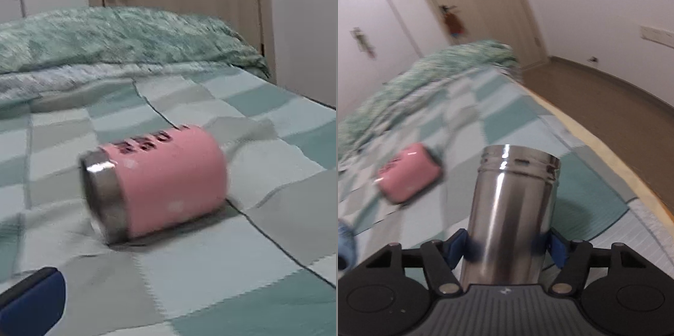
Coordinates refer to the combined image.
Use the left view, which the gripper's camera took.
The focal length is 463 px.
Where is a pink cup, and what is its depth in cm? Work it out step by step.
Position in the image: (156, 190)
Edges: (143, 135), (169, 228)
Size in pixels = √((169 - 143)² + (228 - 135)²) = 97 px
True size ≈ 7.9 cm
Distance from the camera = focal length × true size / size in pixels = 463 × 7.9 / 97 = 37.7 cm
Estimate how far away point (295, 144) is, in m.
0.49
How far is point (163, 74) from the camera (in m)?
0.88
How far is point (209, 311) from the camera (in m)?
0.28
